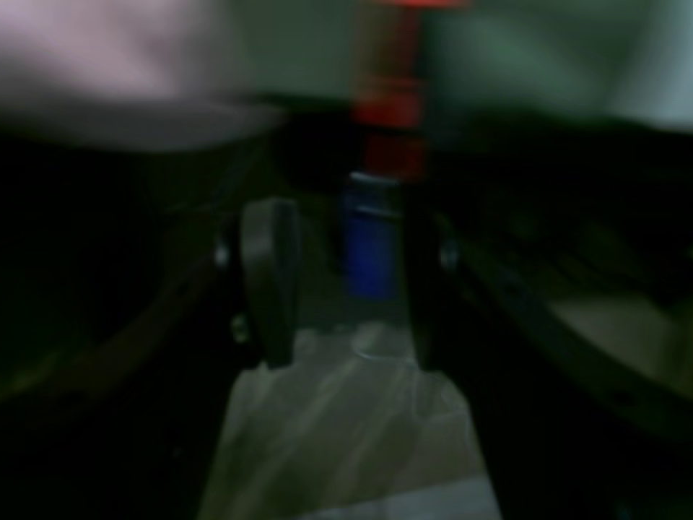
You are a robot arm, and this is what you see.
**Question:** What depth would a depth sensor at the camera report for the spot at pixel <338, 462>, in inches?
**Answer:** 44.7

**Question:** How far from the spot at pixel <662, 22> is the spot at pixel <684, 87>, in inches?
**Answer:** 2.0

**Question:** how far is it the spot at pixel <338, 462> to the spot at pixel <335, 395>
Give it in inches.
**Answer:** 8.9

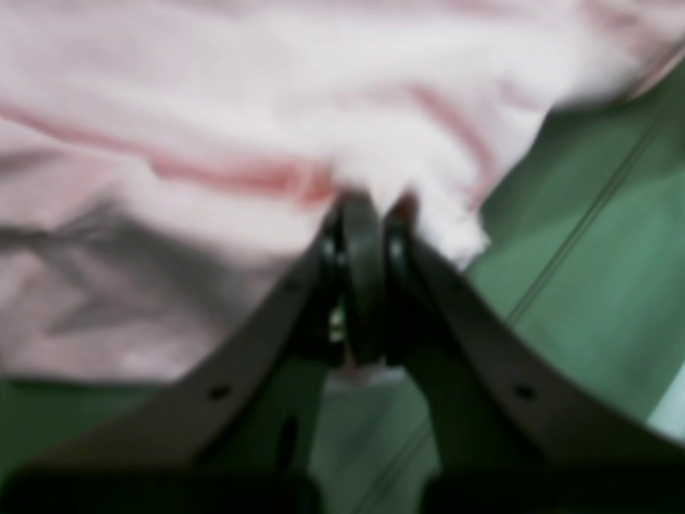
**Question:** What depth would a depth sensor at the camera report for the spot at pixel <412, 391>, in inches?
**Answer:** 10.4

**Question:** How far from the spot at pixel <524, 258> is the spot at pixel <367, 400>, in inches?
**Answer:** 6.0

**Question:** how far is it the spot at pixel <503, 230> to the spot at pixel <35, 344>
Give it in inches.
**Answer:** 10.6

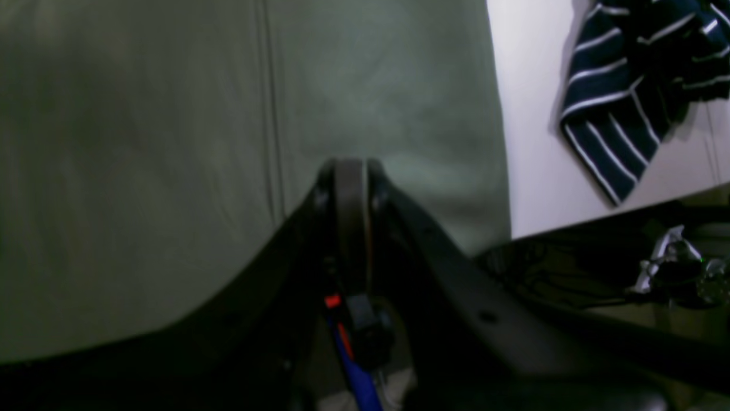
**Question:** What depth would a depth sensor at the camera report for the spot at pixel <532, 124>, in inches?
**Answer:** 10.6

**Question:** How far from the spot at pixel <166, 290> is the spot at pixel <613, 23>, in inches?
**Answer:** 15.6

**Question:** how far is it the spot at pixel <532, 124> to the spot at pixel <515, 29>
Give it in inches.
**Answer:** 3.1

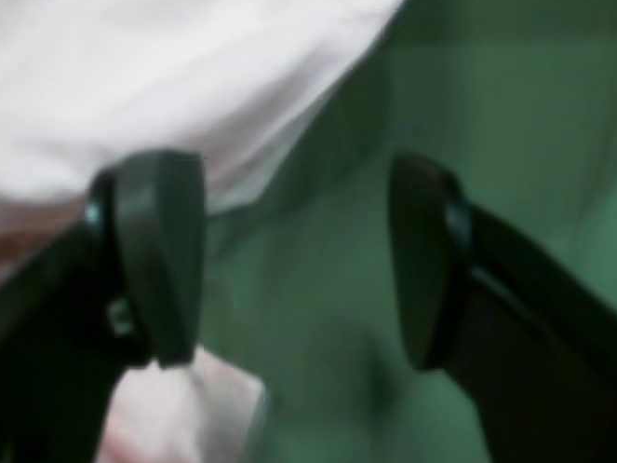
**Question:** What depth would a depth sensor at the camera report for the spot at pixel <12, 34>, in inches?
**Answer:** 7.1

**Question:** How far from the spot at pixel <12, 34> is the spot at pixel <376, 318>, in inches?
**Answer:** 6.7

**Question:** how far is it the spot at pixel <315, 135> to the spot at pixel <337, 258>
Give it in inches.
**Answer:** 1.9

